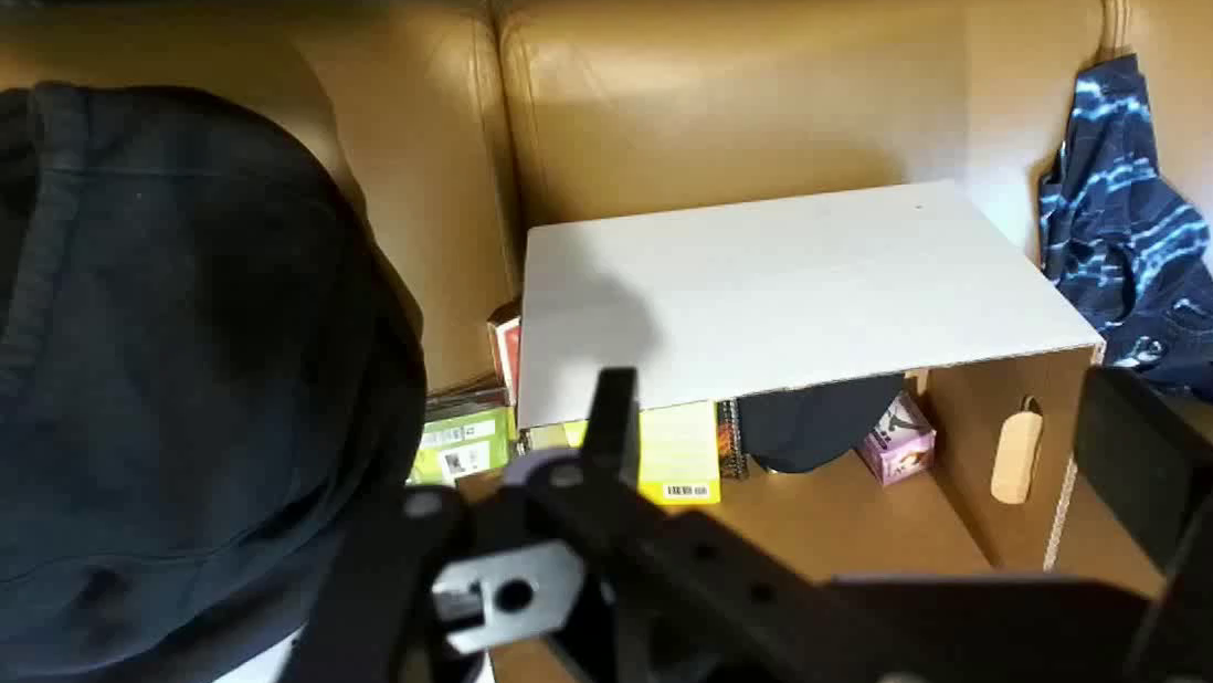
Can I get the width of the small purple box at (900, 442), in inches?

Probably around 3.0in.

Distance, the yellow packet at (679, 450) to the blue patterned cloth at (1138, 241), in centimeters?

Somewhere around 54.7cm.

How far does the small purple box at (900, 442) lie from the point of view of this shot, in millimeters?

About 824mm.

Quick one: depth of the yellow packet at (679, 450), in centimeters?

76.2cm or so.

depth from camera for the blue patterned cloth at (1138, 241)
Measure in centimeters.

I'd say 88.0cm.

